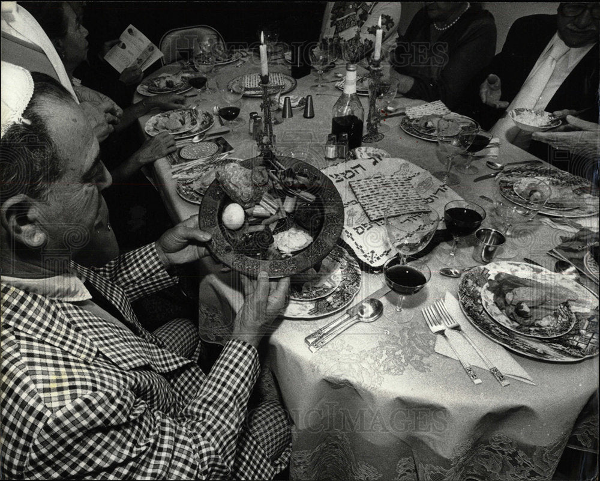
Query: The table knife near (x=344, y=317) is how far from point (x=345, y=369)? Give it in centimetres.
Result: 10.7 cm or so.
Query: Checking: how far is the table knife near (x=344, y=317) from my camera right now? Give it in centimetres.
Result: About 84.7 cm from the camera.
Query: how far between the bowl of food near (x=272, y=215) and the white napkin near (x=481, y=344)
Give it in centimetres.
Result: 49.8 cm or so.
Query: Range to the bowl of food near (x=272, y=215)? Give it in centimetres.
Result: I'd say 96.0 cm.
